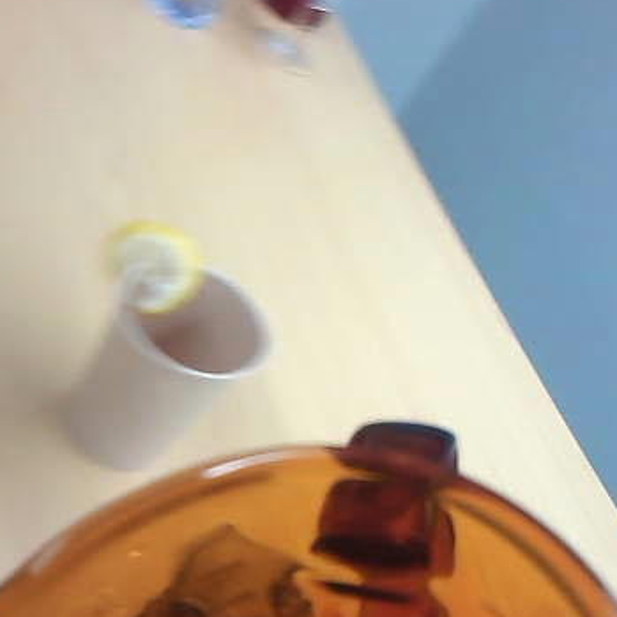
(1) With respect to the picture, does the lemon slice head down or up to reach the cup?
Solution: down
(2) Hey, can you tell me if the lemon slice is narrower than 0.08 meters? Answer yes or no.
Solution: yes
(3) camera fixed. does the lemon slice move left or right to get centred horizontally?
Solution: right
